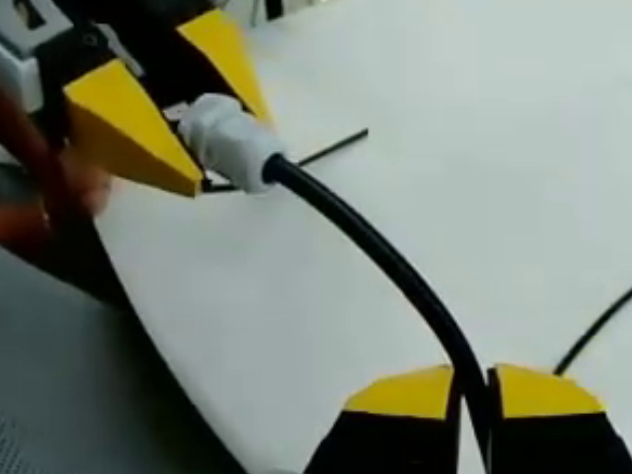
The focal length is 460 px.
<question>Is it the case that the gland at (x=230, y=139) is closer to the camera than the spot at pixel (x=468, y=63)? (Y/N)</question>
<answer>Y</answer>
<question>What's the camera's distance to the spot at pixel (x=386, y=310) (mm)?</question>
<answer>320 millimetres</answer>
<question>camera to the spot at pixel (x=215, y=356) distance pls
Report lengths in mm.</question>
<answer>315 millimetres</answer>
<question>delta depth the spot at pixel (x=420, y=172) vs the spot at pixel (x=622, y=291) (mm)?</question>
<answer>114 millimetres</answer>
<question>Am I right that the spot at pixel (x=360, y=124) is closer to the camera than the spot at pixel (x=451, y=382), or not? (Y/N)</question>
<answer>N</answer>
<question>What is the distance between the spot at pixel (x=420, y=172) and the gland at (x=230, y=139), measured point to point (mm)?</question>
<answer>310 millimetres</answer>
